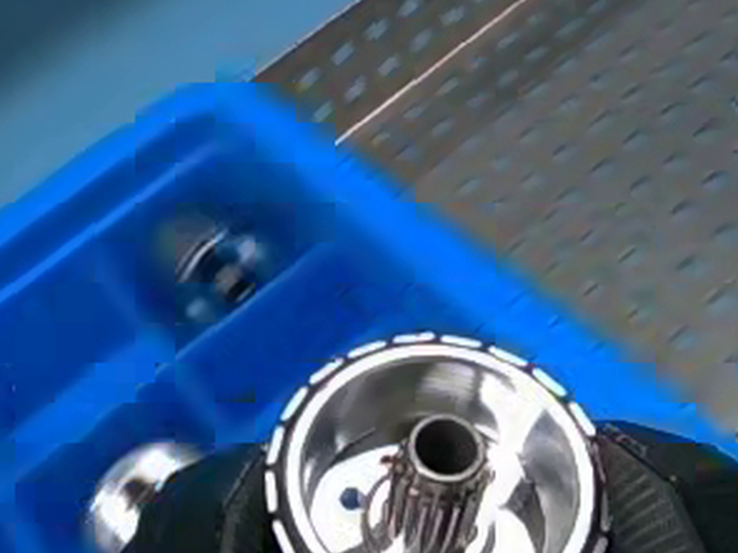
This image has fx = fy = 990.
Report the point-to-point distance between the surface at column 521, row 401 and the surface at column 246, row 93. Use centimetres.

The distance is about 18.7 centimetres.

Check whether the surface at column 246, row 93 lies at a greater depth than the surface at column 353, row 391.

yes

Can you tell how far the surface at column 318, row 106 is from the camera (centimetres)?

It's about 34.3 centimetres away.

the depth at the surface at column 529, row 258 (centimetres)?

I'd say 28.4 centimetres.

